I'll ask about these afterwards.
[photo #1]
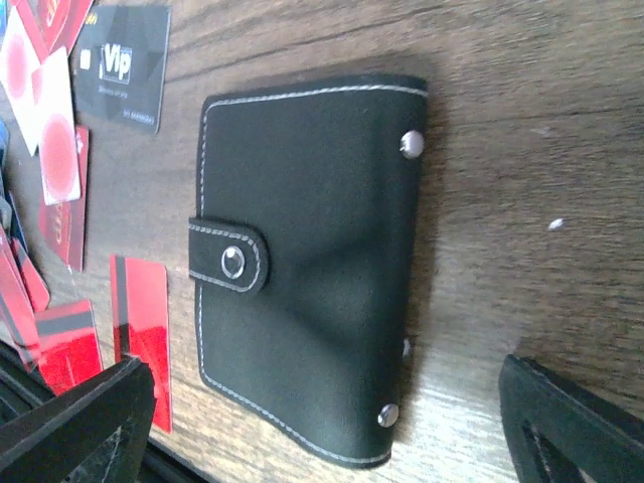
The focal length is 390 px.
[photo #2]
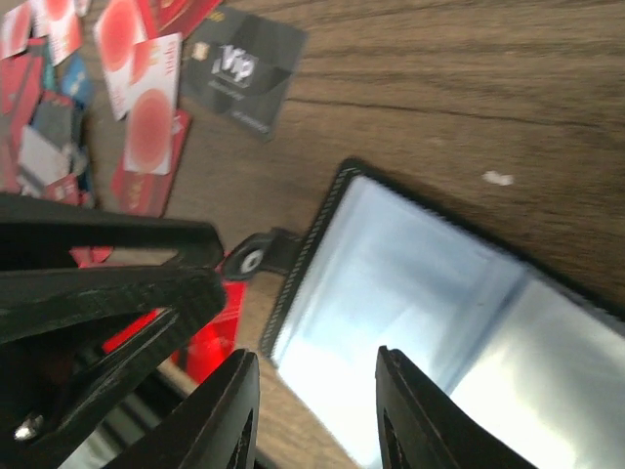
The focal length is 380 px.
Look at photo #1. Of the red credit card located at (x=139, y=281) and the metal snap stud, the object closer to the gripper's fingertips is the metal snap stud.
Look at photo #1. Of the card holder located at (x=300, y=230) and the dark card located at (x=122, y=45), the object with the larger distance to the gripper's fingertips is the dark card.
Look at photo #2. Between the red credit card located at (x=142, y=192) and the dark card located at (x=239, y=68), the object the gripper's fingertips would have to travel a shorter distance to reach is the dark card.
